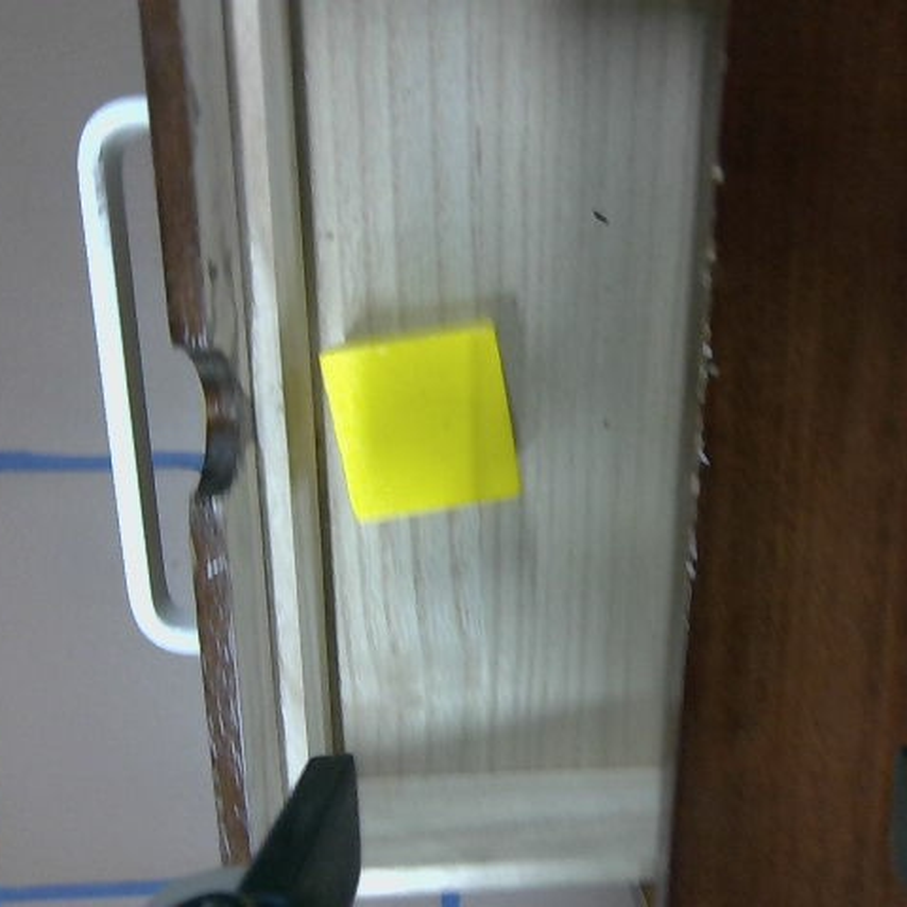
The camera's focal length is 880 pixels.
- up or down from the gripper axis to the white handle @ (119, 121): up
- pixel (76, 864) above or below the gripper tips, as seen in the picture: below
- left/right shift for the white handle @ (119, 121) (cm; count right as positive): -13.0
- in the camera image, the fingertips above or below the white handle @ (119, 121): below
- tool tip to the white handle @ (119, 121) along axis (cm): 9.2
